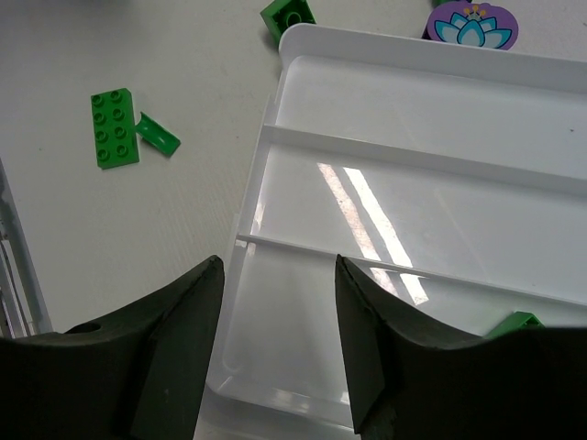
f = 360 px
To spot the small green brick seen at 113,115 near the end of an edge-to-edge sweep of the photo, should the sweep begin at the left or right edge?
Right
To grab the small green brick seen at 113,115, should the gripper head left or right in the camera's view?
Left
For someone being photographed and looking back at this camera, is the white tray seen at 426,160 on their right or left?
Left
